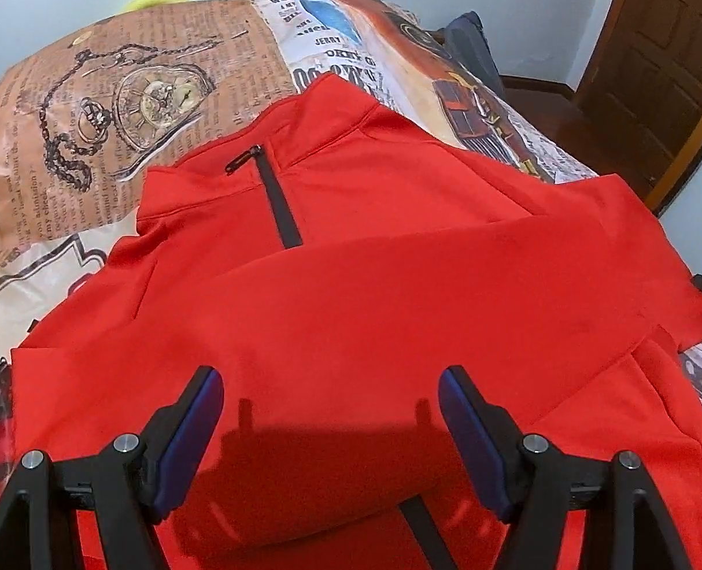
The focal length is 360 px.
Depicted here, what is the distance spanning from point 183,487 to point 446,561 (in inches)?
4.81

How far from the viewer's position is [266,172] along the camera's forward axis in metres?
0.242

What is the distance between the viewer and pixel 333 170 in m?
0.233

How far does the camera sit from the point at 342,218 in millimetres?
211

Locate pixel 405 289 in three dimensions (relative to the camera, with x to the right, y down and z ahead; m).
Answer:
(0.029, 0.003, 0.189)

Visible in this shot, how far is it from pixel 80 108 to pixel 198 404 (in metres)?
0.379

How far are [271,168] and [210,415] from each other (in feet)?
0.628

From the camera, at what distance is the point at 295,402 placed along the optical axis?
0.154m

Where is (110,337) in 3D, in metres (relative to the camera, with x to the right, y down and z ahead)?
(-0.173, 0.039, 0.213)

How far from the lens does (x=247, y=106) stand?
0.295 meters

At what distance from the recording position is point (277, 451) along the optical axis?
0.141 metres

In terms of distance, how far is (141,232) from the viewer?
0.254 m

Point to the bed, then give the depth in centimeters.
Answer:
[128,99], 29.9 centimeters

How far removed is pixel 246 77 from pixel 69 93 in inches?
8.29

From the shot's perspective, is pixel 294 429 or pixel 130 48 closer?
pixel 294 429

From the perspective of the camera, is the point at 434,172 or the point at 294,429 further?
the point at 434,172

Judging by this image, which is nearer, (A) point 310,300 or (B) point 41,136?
(A) point 310,300

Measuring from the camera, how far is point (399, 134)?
263mm
